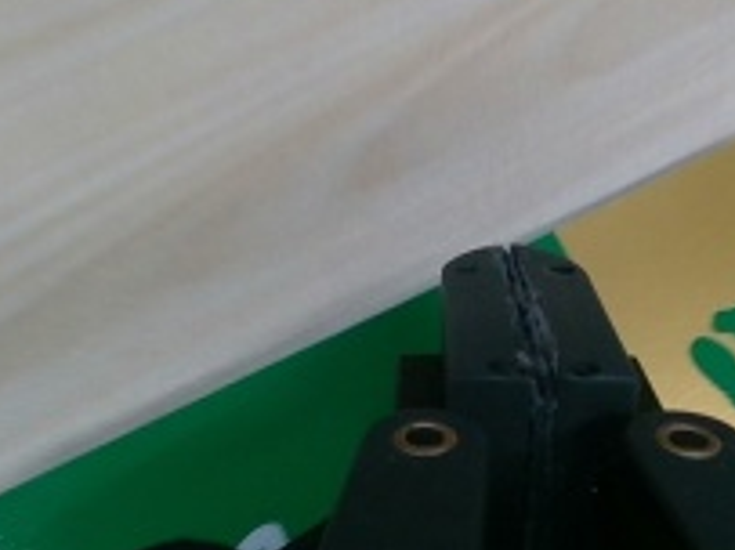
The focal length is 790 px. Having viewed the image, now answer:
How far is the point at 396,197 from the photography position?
0.148 metres

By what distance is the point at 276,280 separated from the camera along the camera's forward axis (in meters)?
0.144

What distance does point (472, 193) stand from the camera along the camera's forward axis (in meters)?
0.147

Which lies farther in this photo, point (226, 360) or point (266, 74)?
point (266, 74)

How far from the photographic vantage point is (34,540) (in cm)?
12.8

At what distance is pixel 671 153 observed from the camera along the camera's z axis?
0.146 meters

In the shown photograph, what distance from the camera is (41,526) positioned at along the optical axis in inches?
5.05

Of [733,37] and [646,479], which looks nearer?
[646,479]

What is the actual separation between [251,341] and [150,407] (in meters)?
0.020

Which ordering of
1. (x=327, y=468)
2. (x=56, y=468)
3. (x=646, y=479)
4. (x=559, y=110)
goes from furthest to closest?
(x=559, y=110)
(x=56, y=468)
(x=327, y=468)
(x=646, y=479)

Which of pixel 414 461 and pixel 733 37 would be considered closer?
pixel 414 461

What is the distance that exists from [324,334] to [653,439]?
76 millimetres

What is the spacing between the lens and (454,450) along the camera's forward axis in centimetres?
6.9

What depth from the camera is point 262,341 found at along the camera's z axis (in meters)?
0.139

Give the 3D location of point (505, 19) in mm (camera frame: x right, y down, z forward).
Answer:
(29, -54, 164)

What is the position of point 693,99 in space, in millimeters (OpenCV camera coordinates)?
(65, -35, 151)

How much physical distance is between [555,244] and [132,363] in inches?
3.04

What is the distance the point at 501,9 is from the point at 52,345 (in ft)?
0.364

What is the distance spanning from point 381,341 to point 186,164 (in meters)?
0.055

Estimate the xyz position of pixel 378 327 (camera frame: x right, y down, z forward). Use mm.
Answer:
(2, 9, 136)

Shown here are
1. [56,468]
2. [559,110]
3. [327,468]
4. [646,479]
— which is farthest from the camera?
[559,110]

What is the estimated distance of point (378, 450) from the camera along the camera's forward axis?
70 millimetres

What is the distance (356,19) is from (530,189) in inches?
2.16
